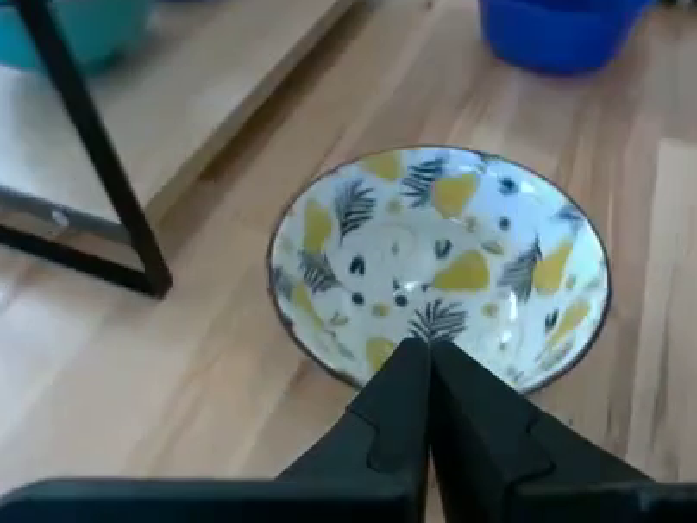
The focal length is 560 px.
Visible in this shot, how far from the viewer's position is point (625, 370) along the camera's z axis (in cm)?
22.4

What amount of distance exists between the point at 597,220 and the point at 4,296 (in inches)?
11.37

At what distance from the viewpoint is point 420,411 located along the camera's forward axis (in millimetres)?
73

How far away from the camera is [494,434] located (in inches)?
2.65

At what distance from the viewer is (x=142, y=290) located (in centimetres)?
26.1

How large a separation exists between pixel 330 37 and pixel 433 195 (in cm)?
21.6

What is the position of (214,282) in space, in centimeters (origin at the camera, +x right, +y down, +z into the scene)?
(-6.2, 1.0, 26.4)

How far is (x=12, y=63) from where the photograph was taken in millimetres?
272

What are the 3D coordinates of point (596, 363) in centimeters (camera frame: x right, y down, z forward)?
(10.4, 4.3, 22.7)

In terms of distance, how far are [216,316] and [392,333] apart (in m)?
0.080

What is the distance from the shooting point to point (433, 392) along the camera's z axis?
86mm

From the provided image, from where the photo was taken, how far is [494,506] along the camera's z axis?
0.064 m

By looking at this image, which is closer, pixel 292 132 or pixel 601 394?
pixel 601 394

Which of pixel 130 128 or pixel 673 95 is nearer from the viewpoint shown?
pixel 130 128

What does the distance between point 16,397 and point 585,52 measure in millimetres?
362

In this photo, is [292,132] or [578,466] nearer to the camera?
[578,466]

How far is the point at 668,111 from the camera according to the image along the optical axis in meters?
0.339
